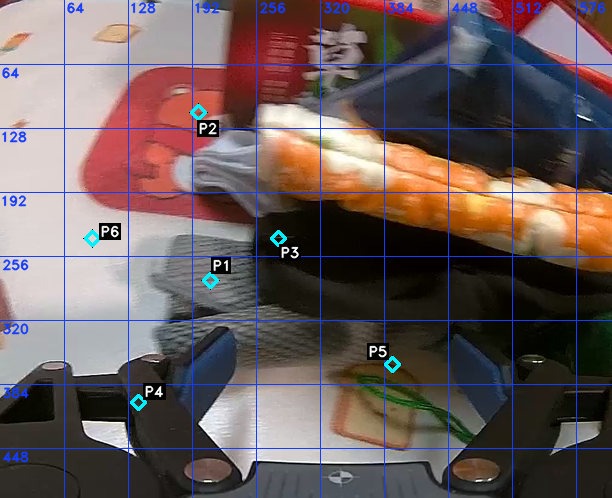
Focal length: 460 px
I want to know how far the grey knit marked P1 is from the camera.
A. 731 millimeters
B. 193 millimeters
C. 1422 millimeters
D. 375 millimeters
B
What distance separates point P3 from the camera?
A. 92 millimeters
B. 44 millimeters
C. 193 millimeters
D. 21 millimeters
C
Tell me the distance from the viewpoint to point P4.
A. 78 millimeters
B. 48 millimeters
A
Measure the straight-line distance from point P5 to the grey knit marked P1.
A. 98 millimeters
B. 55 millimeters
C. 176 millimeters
A
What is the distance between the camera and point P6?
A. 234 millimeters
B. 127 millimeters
A
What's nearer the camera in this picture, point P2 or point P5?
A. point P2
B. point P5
B
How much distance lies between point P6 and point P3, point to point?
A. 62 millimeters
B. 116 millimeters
B
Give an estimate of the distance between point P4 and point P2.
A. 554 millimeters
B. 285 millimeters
B
